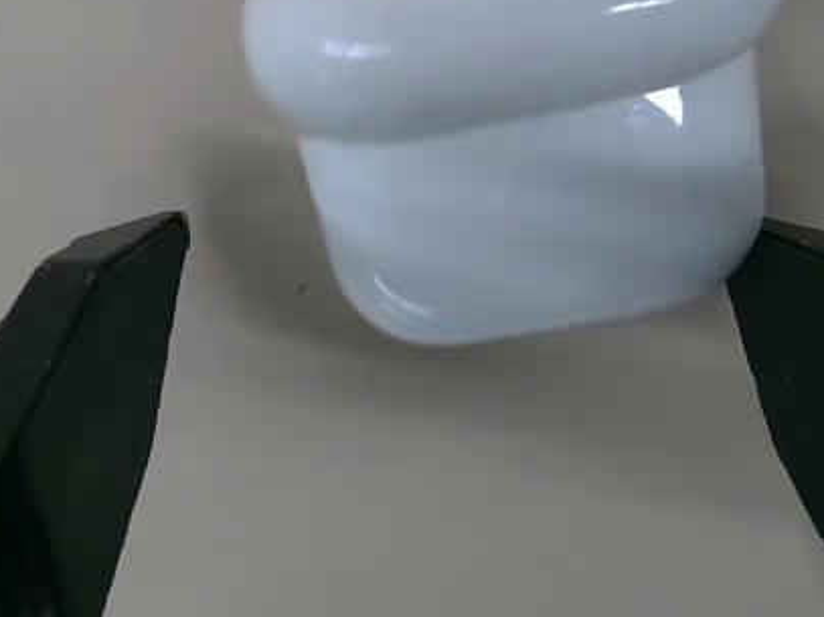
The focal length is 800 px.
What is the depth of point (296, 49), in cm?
7.7
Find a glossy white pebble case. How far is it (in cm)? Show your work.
Location: (511, 75)
Endpoints: (307, 164), (751, 55)
Size in the image = sqrt((751 - 307)^2 + (164 - 55)^2) = 457 px
True size: about 4.7 cm
Distance = focal length * true size / size in the image = 800 * 4.7 / 457 = 8.2 cm
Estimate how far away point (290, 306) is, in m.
0.105
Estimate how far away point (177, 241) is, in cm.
9.5
